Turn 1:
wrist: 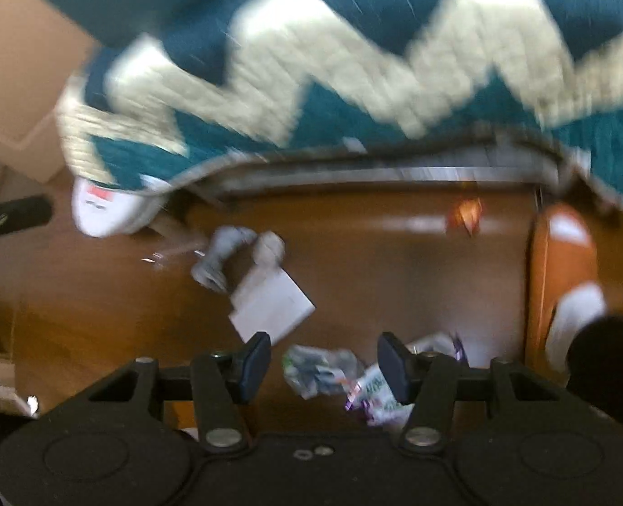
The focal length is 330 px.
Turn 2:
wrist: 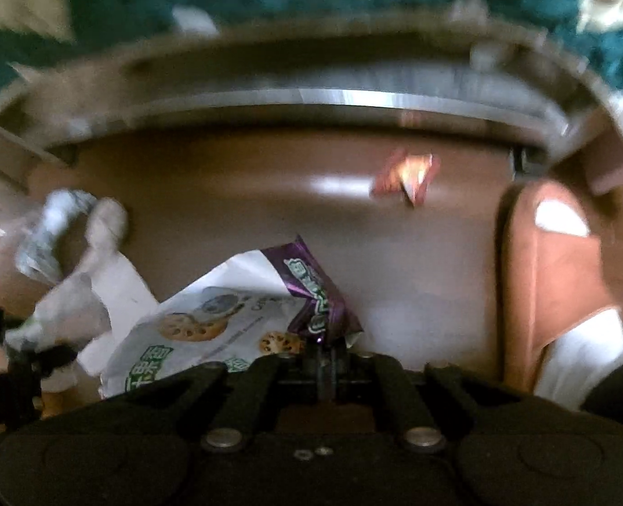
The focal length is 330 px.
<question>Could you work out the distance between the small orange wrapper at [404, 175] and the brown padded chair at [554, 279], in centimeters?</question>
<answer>~18.2 cm</answer>
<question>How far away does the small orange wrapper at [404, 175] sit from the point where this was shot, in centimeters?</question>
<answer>Roughly 33.0 cm from the viewpoint.</answer>
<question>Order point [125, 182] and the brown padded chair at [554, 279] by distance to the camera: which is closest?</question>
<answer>It looks like the brown padded chair at [554, 279] is nearer.</answer>
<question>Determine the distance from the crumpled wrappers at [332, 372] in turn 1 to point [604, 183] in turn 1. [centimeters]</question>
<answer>The distance is about 43.7 cm.</answer>
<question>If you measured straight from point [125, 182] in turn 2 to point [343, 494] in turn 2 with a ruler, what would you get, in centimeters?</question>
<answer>Straight line: 41.6 cm.</answer>
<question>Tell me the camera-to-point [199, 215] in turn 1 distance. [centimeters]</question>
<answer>Approximately 66.8 cm.</answer>
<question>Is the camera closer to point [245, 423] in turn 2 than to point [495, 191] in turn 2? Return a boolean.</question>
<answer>True</answer>
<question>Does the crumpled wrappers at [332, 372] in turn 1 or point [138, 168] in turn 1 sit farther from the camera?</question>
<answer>The crumpled wrappers at [332, 372] in turn 1 is deeper.</answer>
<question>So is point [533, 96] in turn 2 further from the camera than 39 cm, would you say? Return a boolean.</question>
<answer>False</answer>
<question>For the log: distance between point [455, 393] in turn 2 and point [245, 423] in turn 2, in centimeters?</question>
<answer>My estimate is 4.8 cm.</answer>
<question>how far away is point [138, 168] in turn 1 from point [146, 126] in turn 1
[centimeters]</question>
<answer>About 8.4 cm apart.</answer>
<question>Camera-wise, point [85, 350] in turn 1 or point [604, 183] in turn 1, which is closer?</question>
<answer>point [604, 183] in turn 1</answer>
